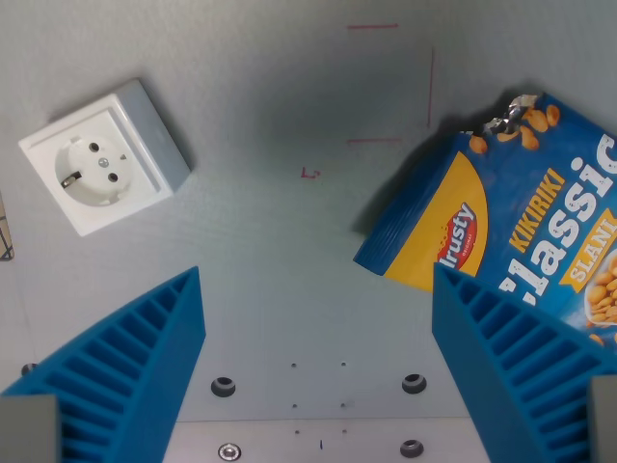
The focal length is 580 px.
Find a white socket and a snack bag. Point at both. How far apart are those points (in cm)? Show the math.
White socket: pixel (108, 161), depth ≈ 33.9 cm
Snack bag: pixel (511, 206), depth ≈ 36.4 cm
Offset in the image plane ≈ 24.2 cm
Depth offset = 36.4 − 33.9 = 2.5 cm
Distance = √(offset in the image plane² + depth offset²) = √(24.2² + 2.5²) = 24.3 cm
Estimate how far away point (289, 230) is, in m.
0.392
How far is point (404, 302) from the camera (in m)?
0.420
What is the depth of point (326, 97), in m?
0.354
